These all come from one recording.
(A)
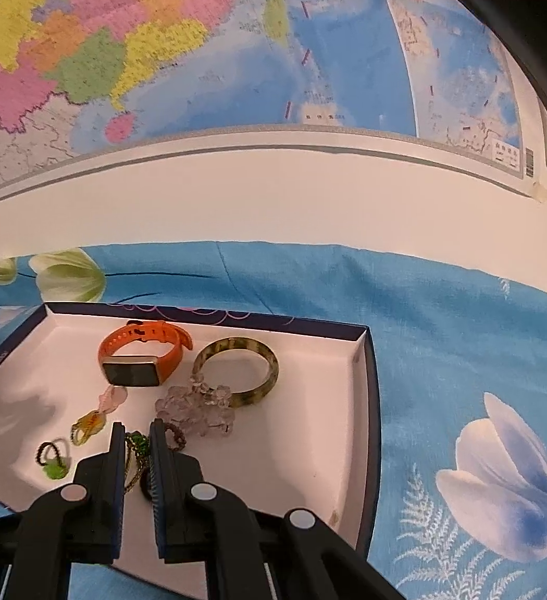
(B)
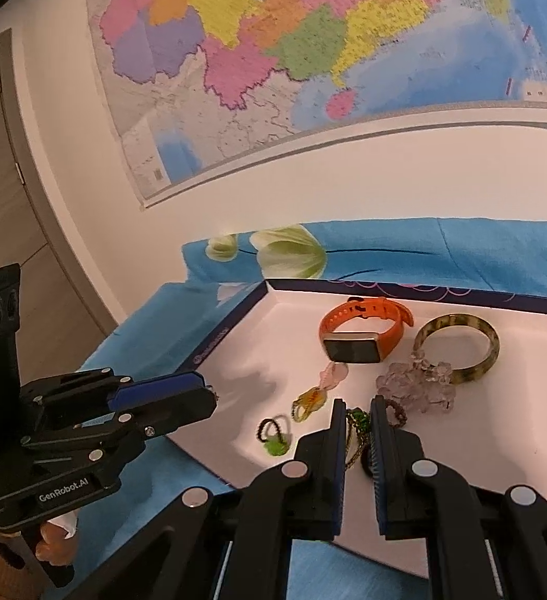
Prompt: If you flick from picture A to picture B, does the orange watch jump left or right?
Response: right

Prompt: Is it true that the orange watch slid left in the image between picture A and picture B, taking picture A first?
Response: no

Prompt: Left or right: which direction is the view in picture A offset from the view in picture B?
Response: right

